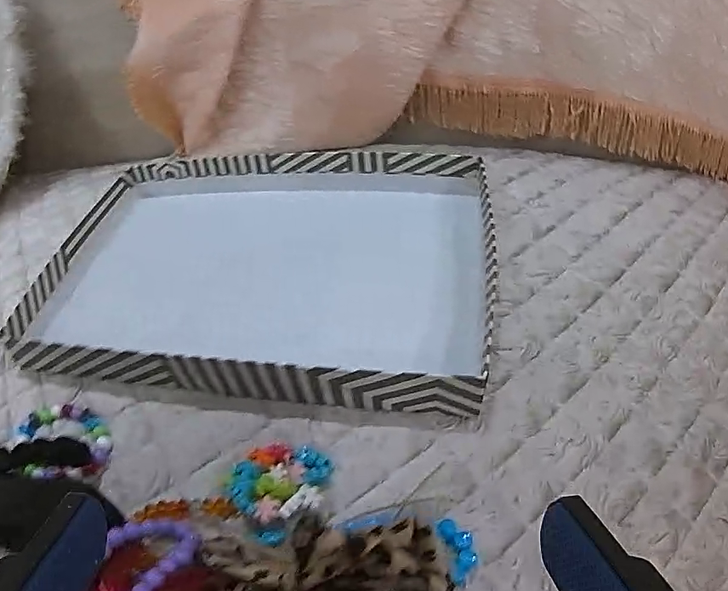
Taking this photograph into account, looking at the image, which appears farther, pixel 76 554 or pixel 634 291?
pixel 634 291

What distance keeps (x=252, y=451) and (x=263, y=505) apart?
0.05 m

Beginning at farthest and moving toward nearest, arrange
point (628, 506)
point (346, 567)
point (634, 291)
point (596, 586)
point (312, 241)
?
point (312, 241) → point (634, 291) → point (628, 506) → point (346, 567) → point (596, 586)

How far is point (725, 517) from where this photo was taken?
0.21m

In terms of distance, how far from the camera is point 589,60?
0.42 meters

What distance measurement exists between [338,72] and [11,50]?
0.40m

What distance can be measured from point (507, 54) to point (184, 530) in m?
0.45

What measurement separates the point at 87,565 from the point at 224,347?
0.25 meters

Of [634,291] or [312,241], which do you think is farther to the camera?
[312,241]

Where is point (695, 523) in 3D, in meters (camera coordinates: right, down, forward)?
(0.177, 0.111, 0.215)

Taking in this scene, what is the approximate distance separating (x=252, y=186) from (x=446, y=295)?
0.22 meters

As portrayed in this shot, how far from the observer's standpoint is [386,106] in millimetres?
478

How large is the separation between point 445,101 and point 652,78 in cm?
20.9

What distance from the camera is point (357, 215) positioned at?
42.5cm

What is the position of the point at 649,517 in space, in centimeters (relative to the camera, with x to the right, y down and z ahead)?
(14.9, 10.8, 22.3)

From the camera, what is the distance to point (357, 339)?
327 mm

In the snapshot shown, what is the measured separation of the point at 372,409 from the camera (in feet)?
0.94

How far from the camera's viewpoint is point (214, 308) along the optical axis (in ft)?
1.18

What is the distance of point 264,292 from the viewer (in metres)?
0.37

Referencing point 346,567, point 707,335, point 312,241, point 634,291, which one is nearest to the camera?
point 346,567

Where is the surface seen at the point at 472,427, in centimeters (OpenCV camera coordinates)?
(6.0, 7.1, 27.7)

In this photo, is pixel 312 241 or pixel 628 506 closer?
pixel 628 506

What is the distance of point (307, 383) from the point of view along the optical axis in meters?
0.28
